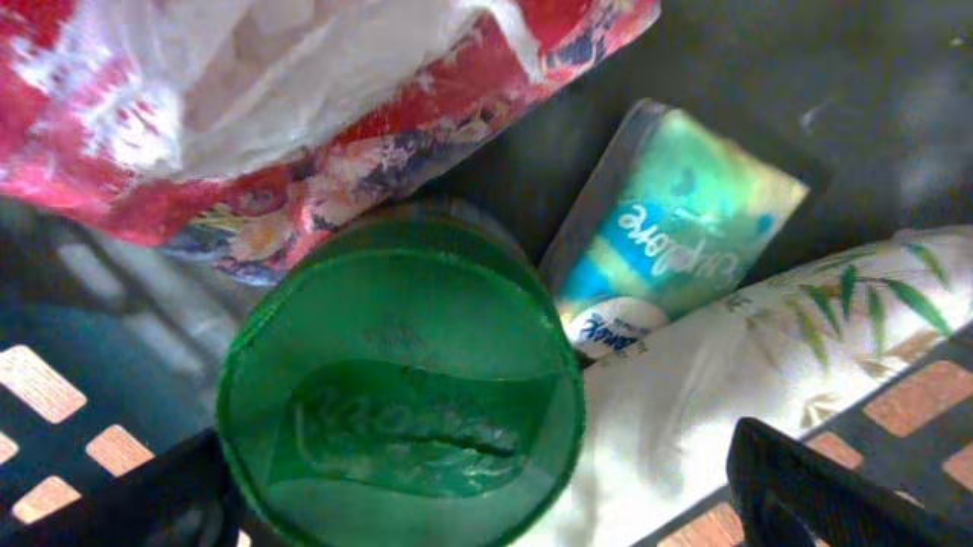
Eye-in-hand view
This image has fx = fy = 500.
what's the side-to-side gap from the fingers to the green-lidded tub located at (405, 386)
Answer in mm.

left: 13

